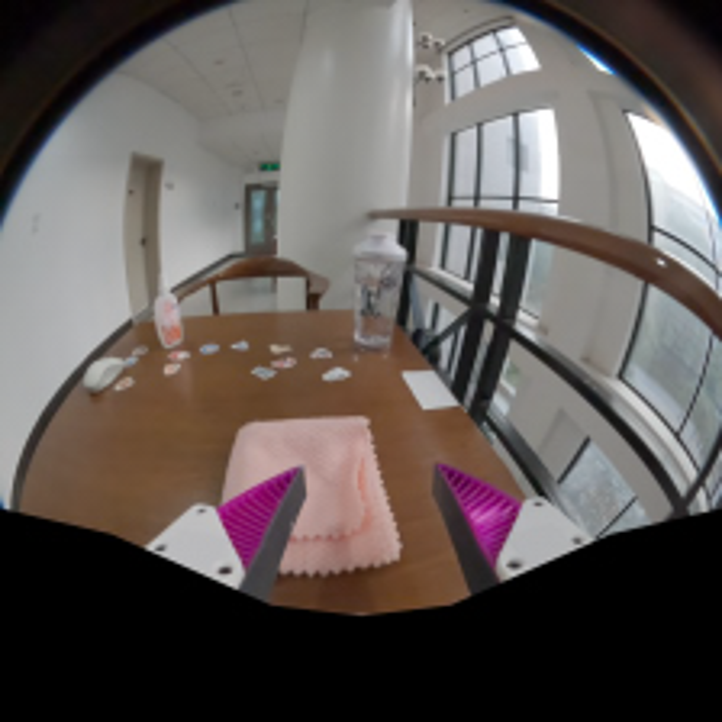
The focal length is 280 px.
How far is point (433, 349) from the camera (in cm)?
76.4
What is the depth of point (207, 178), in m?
3.970
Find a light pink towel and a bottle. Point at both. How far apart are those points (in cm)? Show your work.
Light pink towel: pixel (343, 523), depth ≈ 20.1 cm
Bottle: pixel (378, 262), depth ≈ 43.0 cm
Gap in the image plane ≈ 29.0 cm
Depth gap = 43.0 - 20.1 = 22.9 cm
Distance = sqrt(gap in the image plane^2 + depth gap^2) = sqrt(29.0^2 + 22.9^2) = 37.0 cm
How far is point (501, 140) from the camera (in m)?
3.361
